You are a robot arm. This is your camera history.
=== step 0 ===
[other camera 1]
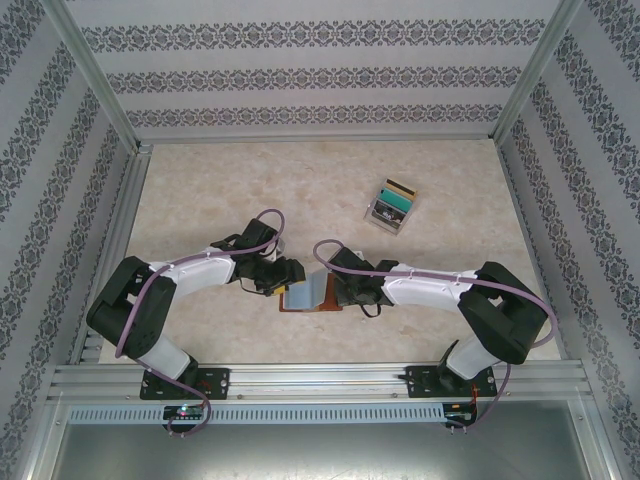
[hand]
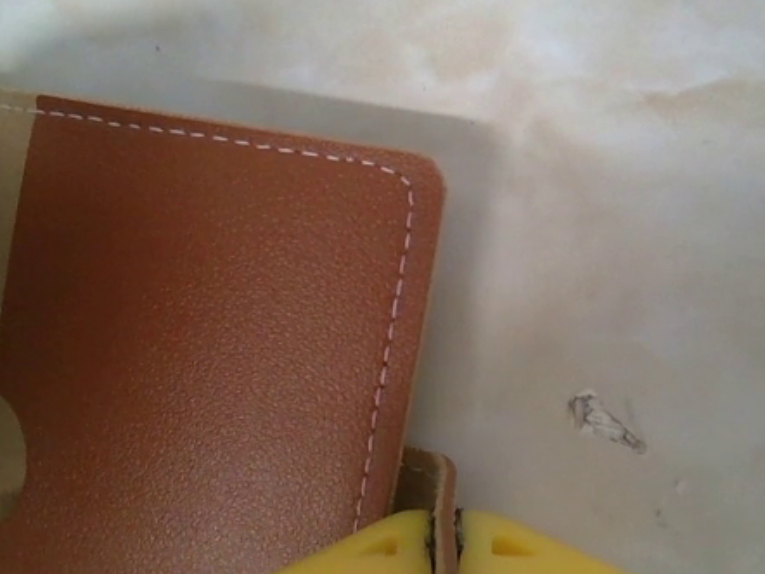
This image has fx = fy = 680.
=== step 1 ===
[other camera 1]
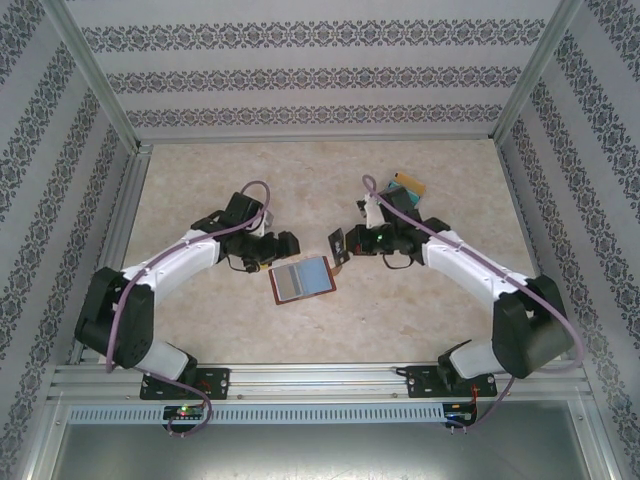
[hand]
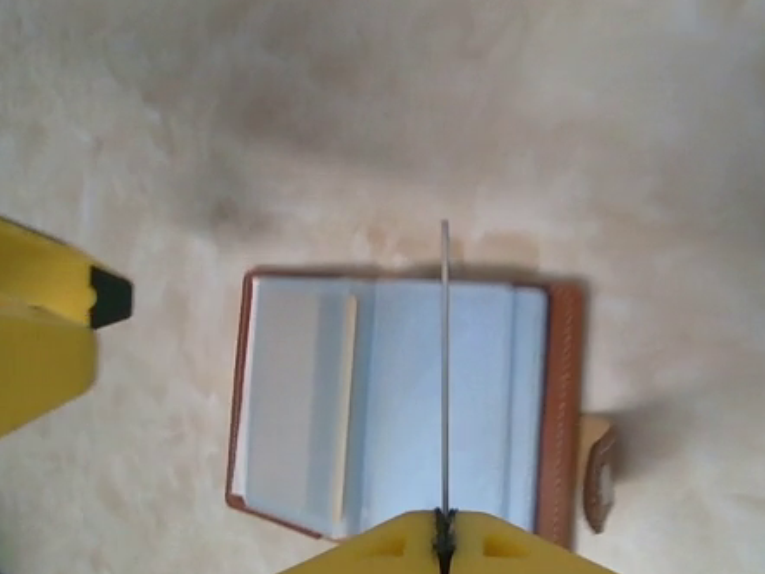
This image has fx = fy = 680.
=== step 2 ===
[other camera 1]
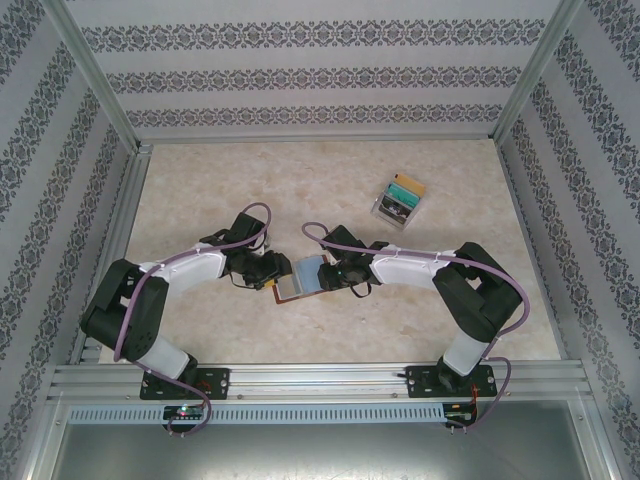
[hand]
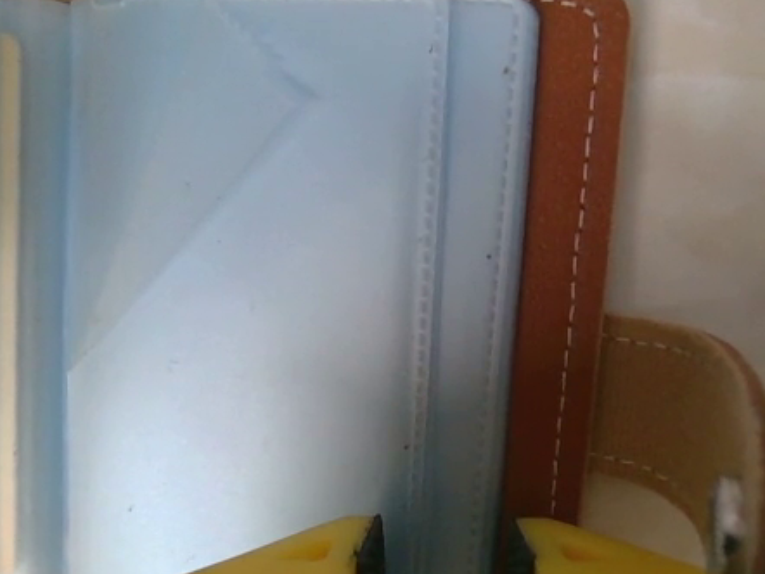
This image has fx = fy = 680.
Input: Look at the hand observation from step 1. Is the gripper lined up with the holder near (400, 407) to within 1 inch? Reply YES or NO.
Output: NO
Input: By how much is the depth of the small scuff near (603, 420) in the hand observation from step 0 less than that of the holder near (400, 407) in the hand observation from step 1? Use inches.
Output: 5.7 inches
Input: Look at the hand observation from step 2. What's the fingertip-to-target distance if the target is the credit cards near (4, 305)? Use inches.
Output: 3.0 inches
